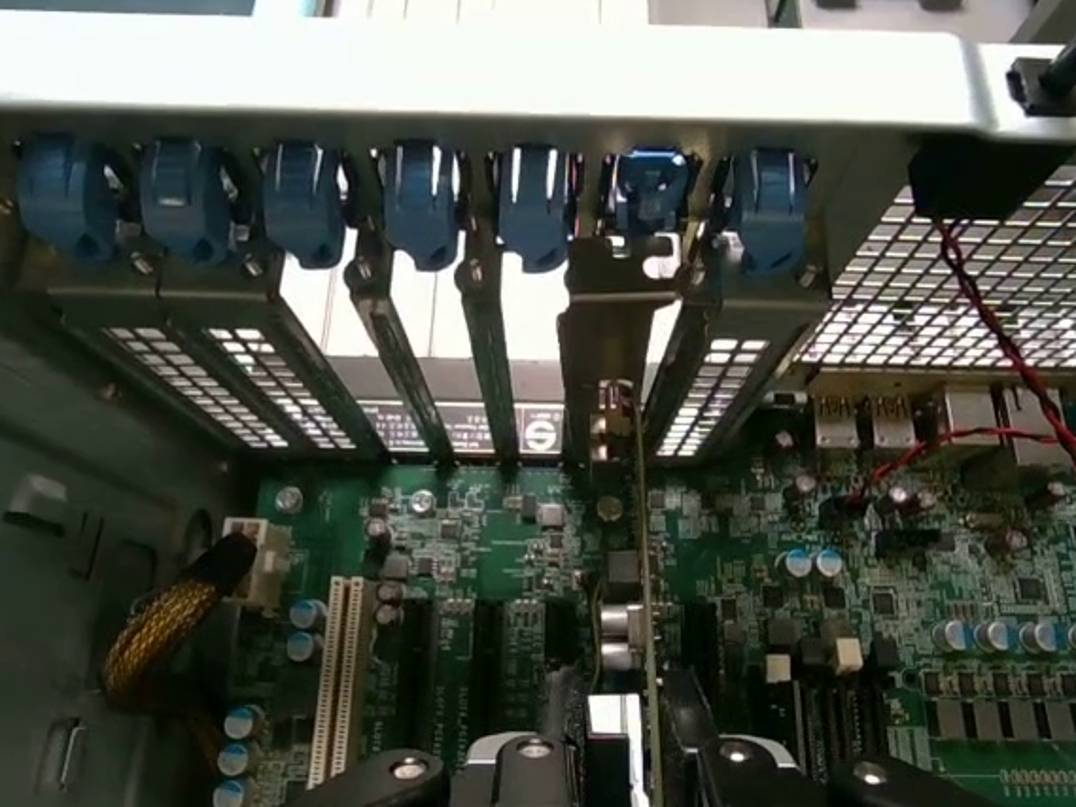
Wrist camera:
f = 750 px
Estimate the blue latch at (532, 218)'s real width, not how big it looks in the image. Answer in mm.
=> 12 mm
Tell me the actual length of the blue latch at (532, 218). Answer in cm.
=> 2.2 cm
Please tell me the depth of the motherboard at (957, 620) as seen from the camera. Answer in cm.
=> 21.8 cm
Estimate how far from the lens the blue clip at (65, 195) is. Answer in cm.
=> 12.3 cm
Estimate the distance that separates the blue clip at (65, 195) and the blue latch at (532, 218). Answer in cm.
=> 7.8 cm
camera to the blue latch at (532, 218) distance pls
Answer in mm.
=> 127 mm
